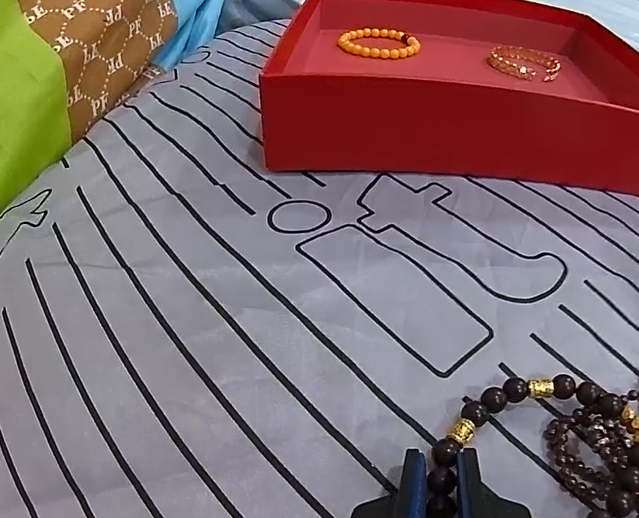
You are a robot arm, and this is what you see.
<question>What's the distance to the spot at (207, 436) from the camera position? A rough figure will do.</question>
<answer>around 5 in</answer>
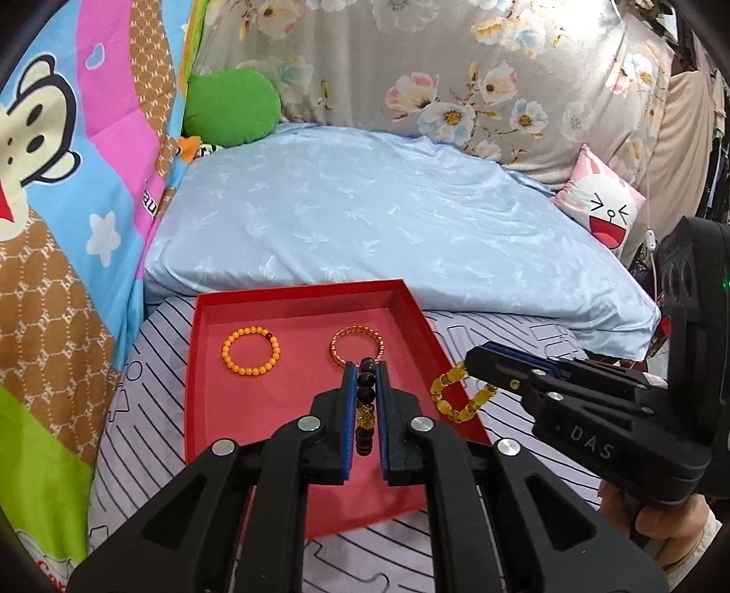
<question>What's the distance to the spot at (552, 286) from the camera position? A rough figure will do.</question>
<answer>around 17 in</answer>
